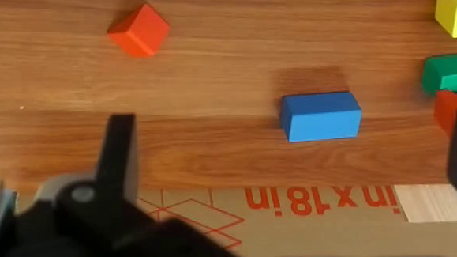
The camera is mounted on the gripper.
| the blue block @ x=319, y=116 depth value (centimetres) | 49 |
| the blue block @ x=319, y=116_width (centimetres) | 4 |
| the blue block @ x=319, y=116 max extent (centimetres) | 7 |
